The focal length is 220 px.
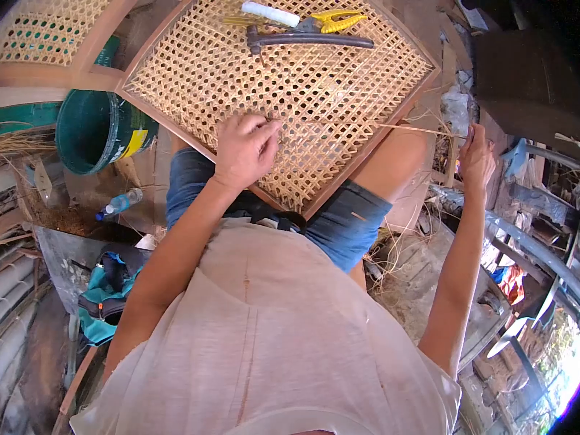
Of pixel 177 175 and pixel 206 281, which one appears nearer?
pixel 206 281

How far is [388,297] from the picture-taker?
3.544 feet

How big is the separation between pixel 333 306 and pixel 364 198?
0.722 ft

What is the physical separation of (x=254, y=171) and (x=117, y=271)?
2.145 feet

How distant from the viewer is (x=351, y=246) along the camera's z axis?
1.458ft

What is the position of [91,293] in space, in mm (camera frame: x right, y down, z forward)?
(-694, 258, 515)

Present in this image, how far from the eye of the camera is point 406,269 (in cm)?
110.8

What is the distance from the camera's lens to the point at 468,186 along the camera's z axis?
32.4 centimetres

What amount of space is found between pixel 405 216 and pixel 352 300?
807 millimetres

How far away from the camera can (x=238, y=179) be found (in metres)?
0.330

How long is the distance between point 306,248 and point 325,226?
0.113m

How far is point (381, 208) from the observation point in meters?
0.410

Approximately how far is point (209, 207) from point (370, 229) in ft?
1.050

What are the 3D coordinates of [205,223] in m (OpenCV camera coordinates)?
(-0.123, 0.008, 0.309)

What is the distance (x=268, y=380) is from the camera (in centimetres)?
16.1

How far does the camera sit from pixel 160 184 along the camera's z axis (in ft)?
2.622

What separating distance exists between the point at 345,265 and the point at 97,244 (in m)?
0.989

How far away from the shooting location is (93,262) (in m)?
0.708

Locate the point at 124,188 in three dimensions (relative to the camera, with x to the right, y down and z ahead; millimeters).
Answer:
(-732, -145, 789)
